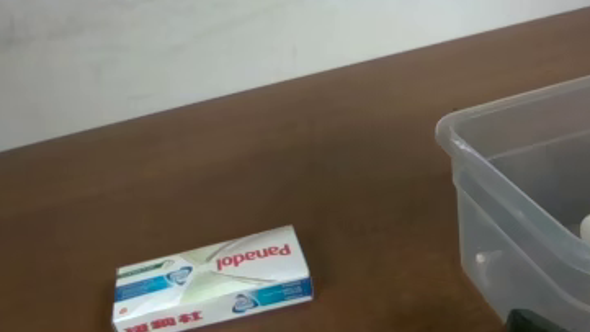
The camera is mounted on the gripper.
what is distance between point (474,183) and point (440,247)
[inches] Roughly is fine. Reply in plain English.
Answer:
Looks like 4 inches.
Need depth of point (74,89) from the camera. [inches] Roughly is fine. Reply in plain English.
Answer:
Its depth is about 23 inches.
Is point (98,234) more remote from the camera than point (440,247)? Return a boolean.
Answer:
true
